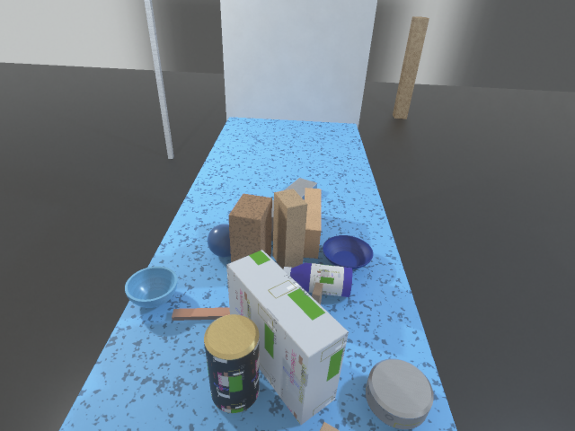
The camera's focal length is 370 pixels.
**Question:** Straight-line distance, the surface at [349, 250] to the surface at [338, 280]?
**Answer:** approximately 5.7 inches

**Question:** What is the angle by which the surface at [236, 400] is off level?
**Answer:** approximately 90°

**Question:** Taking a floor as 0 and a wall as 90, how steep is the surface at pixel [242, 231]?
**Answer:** approximately 90°

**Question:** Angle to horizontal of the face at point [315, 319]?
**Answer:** approximately 0°

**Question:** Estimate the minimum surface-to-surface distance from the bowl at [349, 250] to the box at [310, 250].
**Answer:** approximately 0.3 inches

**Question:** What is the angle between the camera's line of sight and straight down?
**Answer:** approximately 57°

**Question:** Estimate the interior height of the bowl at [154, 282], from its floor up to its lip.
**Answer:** approximately 1.4 inches

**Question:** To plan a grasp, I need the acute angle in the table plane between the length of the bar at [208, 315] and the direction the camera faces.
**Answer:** approximately 85°

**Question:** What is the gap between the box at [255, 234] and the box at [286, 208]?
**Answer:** approximately 0.3 inches

